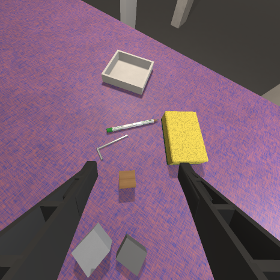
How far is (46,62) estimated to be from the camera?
329 millimetres

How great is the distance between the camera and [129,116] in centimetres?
30.3

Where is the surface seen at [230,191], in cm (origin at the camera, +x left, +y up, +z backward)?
(-18.7, -10.5, -27.1)

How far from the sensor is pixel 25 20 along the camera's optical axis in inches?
14.83

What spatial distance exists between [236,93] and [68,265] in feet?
1.77

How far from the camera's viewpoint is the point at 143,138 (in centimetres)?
28.8

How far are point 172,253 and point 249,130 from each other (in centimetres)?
33.0

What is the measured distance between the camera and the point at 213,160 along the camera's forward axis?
0.29 meters

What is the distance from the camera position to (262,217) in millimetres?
262

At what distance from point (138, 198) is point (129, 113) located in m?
0.19

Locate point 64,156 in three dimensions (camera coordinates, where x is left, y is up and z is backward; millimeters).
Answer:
(153, -32, -255)

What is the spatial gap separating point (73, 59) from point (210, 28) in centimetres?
212.2

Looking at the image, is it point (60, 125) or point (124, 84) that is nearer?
point (60, 125)

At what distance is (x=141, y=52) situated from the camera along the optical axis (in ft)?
1.27

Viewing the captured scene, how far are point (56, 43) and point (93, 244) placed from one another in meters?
0.51

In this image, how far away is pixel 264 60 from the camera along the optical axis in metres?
1.47

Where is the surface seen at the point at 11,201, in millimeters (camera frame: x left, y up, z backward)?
(222, -105, -221)

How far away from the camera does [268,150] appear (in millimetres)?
314

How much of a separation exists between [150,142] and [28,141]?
0.26 meters
